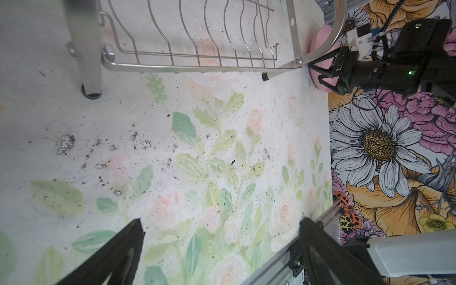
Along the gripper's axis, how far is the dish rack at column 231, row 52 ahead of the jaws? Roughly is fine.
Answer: 264 millimetres
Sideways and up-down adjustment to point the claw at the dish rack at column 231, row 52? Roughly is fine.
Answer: 21 millimetres to the right, 85 millimetres up
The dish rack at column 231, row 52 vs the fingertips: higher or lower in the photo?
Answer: higher
